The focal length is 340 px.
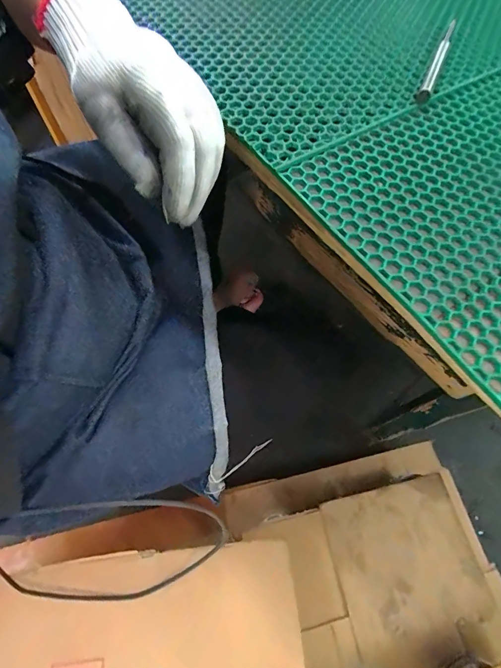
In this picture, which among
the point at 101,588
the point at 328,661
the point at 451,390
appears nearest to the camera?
the point at 451,390

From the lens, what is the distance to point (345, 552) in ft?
1.796

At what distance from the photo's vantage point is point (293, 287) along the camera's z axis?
91.5 cm

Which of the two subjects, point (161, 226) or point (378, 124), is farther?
point (161, 226)

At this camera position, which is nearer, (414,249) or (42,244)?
(414,249)

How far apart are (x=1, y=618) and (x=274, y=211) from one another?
2.029ft

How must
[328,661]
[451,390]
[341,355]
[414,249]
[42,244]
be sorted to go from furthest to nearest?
1. [341,355]
2. [328,661]
3. [451,390]
4. [42,244]
5. [414,249]

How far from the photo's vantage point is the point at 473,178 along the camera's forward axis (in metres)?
0.267

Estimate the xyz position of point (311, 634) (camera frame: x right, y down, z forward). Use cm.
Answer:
(8.9, 44.0, 50.3)

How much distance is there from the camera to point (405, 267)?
0.755ft

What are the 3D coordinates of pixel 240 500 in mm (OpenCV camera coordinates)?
(-19, 332, 686)

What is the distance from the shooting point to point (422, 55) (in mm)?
317

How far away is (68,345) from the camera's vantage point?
275 mm

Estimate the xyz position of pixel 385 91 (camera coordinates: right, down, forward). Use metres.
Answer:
(0.118, -0.212, 0.302)

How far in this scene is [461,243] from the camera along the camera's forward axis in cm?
24.2

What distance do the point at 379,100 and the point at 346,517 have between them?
0.573 metres

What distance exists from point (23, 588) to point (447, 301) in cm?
57.6

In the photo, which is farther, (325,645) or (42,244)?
(325,645)

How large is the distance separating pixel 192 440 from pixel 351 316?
0.603 meters

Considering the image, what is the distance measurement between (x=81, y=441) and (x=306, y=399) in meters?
0.728

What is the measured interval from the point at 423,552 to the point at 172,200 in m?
0.637

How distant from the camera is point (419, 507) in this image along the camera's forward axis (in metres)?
0.577

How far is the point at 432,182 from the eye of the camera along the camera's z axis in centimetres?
26.3
